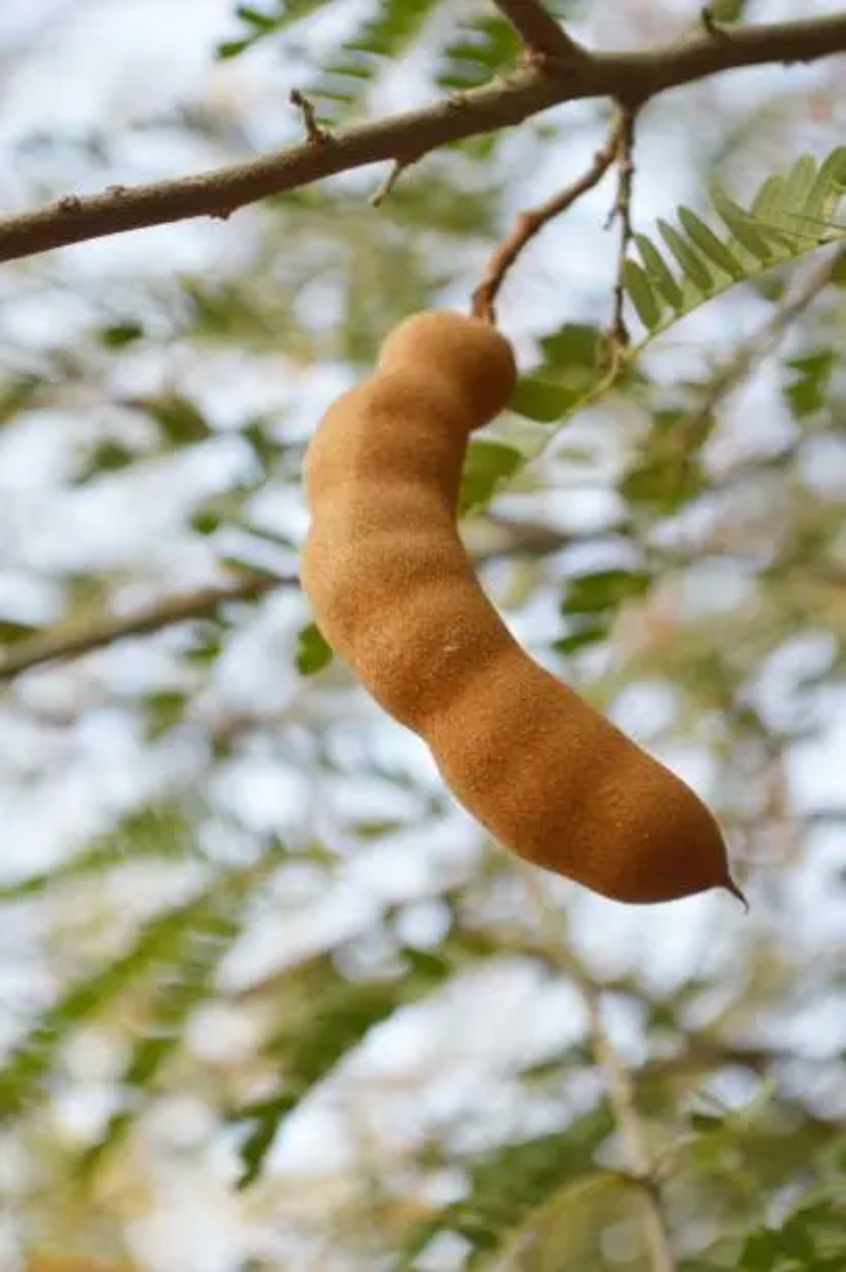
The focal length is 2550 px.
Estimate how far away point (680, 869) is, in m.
0.38
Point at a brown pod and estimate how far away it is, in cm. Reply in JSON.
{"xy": [464, 641], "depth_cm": 39.6}
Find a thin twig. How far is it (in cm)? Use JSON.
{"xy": [624, 223], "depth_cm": 45.3}
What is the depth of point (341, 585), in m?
0.40
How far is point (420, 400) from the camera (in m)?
0.44
